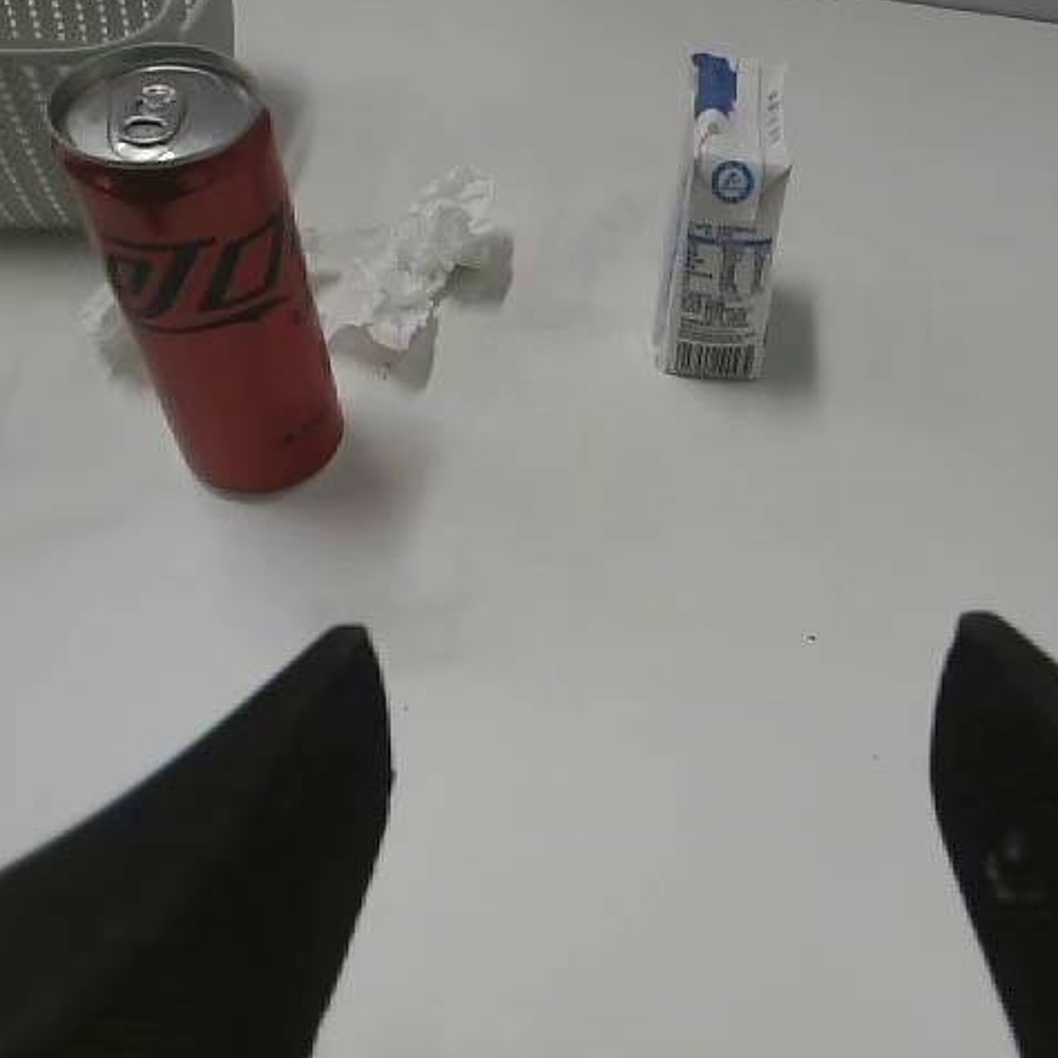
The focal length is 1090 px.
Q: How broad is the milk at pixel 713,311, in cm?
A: 3.5 cm.
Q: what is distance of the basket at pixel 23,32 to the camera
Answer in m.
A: 0.527 m.
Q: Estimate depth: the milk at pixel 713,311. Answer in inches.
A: 15.8 in.
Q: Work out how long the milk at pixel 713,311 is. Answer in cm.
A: 11.5 cm.
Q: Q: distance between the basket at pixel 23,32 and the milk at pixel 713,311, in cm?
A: 38.1 cm.
